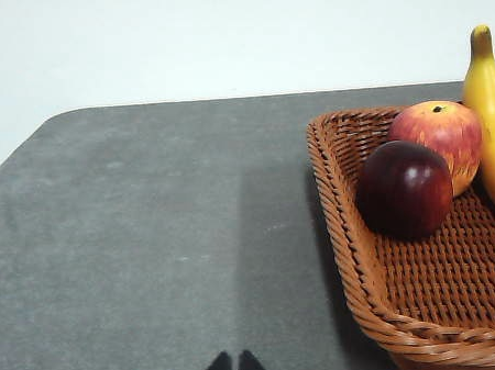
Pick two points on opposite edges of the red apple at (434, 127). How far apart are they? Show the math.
Actual span: about 6.7 cm
Opposite edges: (409, 106), (478, 166)
Span in pixels = sqrt((478 - 409)^2 + (166 - 106)^2) = 91 px
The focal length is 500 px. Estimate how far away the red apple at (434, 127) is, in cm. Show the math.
Depth = focal length * actual span / span in pixels = 500 * 6.7 / 91 = 36.8 cm
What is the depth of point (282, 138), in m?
0.564
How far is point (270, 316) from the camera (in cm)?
30.9
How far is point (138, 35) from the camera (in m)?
0.667
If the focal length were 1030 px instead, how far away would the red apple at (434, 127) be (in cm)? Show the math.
Depth = focal length * actual span / span in pixels = 1030 * 6.7 / 91 = 75.8 cm
